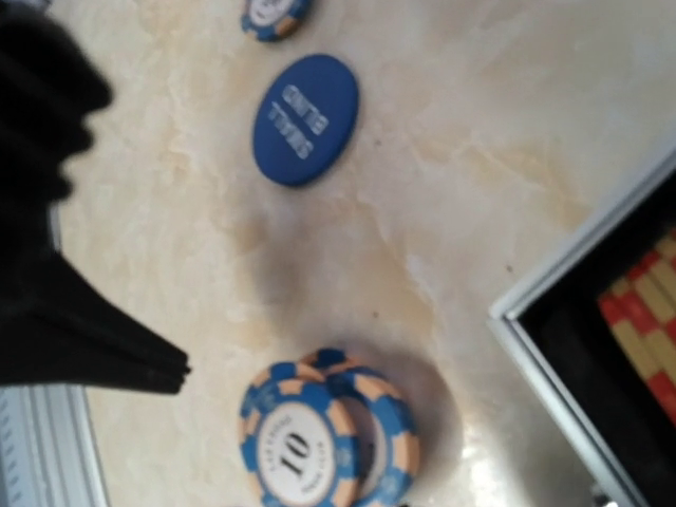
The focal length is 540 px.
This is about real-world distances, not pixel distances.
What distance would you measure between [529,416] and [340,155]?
0.100 metres

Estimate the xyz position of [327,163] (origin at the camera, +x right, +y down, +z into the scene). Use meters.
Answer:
(-0.002, -0.030, 0.176)

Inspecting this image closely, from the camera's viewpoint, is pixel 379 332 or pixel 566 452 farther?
pixel 379 332

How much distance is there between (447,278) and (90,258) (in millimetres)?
215

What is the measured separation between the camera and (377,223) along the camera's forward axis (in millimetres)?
161

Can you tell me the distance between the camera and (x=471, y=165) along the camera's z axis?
145mm

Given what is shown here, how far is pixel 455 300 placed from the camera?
141mm

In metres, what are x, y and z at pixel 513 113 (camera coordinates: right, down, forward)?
(0.049, -0.038, 0.139)

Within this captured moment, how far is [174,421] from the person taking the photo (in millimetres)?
209

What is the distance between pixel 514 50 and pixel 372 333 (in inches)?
3.56

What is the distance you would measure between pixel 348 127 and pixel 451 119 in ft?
0.119

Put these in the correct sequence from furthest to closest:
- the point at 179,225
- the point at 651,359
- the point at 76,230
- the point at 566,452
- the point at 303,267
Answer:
the point at 76,230 → the point at 179,225 → the point at 303,267 → the point at 566,452 → the point at 651,359

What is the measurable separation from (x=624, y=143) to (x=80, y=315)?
0.134 m

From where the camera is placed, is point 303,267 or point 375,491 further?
point 303,267

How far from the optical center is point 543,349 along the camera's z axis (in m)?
0.093

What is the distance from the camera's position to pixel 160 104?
261 millimetres

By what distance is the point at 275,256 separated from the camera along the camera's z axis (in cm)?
18.7

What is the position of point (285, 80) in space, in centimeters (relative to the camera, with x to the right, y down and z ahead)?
(-1.7, -6.5, 19.5)

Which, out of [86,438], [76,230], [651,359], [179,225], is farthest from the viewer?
[76,230]

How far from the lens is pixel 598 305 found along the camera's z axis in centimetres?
8.8

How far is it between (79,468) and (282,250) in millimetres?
174

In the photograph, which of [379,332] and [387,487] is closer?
[387,487]

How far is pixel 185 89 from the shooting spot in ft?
0.811
